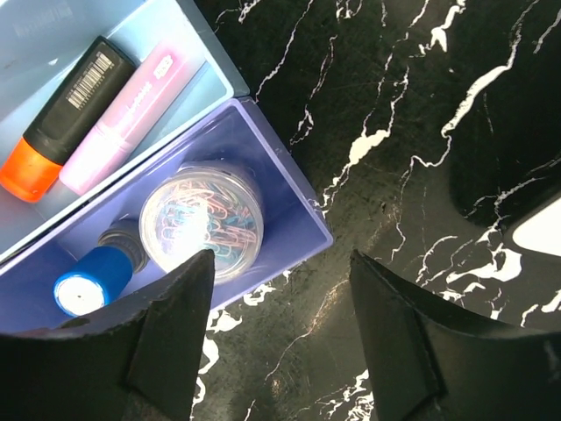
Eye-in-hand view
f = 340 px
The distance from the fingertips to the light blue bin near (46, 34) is 161 mm.
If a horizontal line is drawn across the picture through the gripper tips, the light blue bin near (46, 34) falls above it.
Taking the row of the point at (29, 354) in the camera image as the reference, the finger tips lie above it.
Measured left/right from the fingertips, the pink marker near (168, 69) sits 58 mm to the left.
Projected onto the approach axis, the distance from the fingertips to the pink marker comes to 92 mm.
